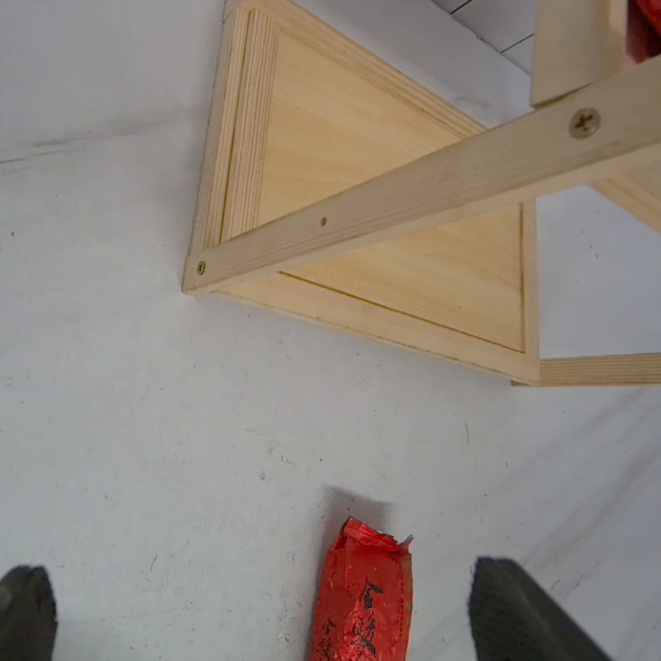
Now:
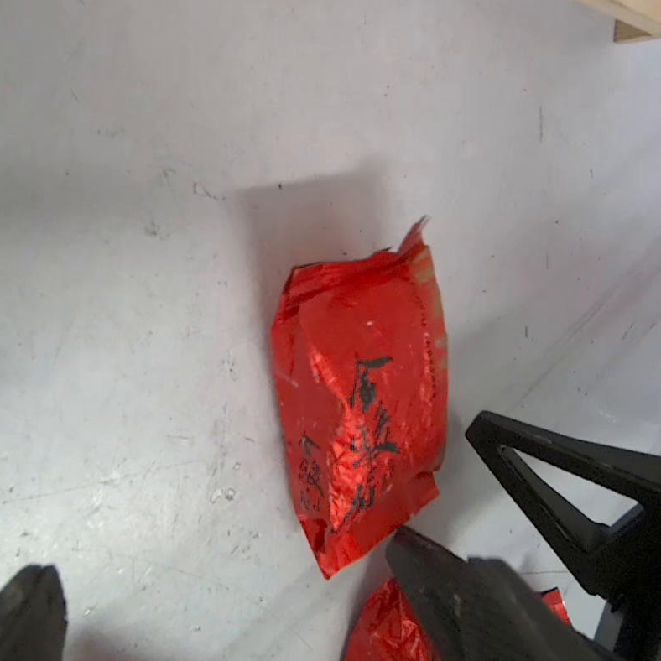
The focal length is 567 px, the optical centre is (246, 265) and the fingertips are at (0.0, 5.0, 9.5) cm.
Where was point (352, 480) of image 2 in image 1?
[348, 655]
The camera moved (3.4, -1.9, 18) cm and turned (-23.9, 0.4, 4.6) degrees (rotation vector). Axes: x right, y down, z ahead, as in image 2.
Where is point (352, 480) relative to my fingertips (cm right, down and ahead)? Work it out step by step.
In image 1: (348, 655)
Lens distortion: small, but non-square pixels can throw off triangulation
Estimated depth ≈ 15.9 cm
Right of the camera ≈ 3.0 cm
Down from the camera ≈ 5.7 cm
From the fingertips = (right, down, depth) - fingertips = (3.0, 5.7, 15.9) - (0.0, 5.0, 9.5) = (3.0, 0.7, 6.4) cm
If I closed now, would that point be between the fingertips? no
